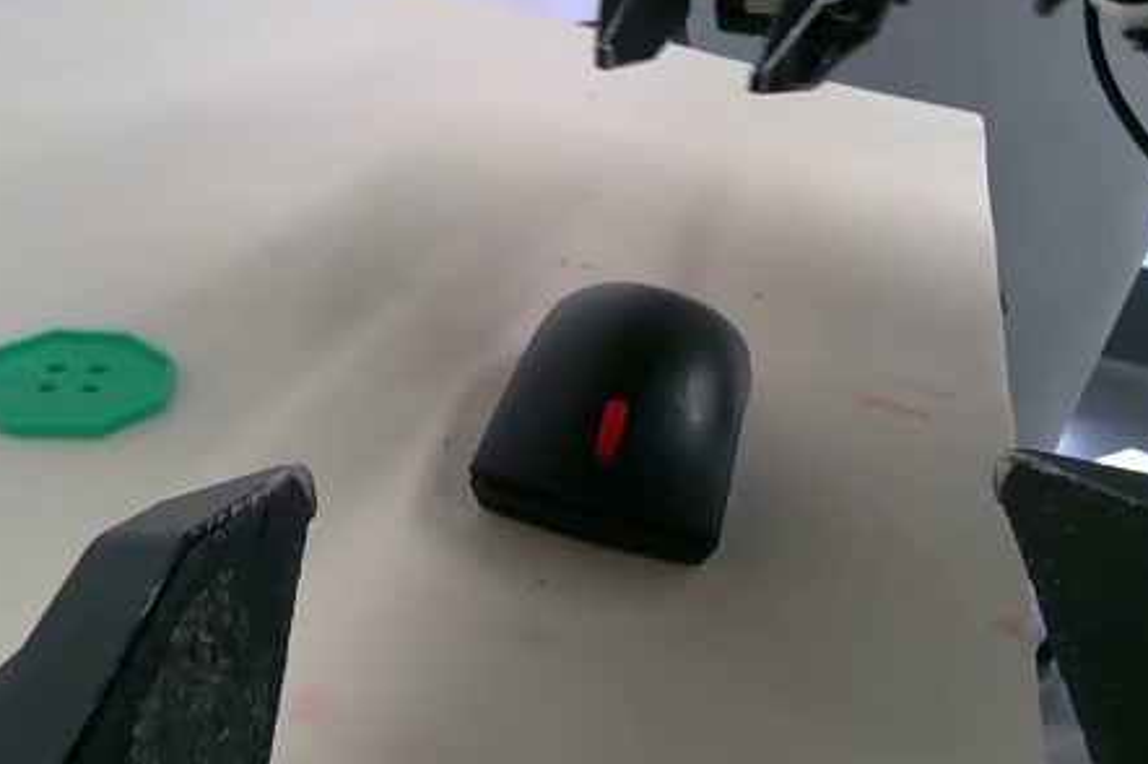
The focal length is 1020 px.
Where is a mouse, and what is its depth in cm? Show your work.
Location: (609, 445)
Endpoints: (507, 385), (739, 443)
Apparent span = sqrt((739 - 507)^2 + (443 - 385)^2) = 239 px
Actual span ≈ 6.0 cm
Distance from the camera = focal length * actual span / apparent span = 1020 * 6.0 / 239 = 25.6 cm
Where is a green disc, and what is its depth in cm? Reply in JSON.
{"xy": [55, 380], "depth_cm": 25.7}
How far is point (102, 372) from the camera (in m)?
0.263
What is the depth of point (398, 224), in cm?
38.9
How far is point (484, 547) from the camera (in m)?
0.230
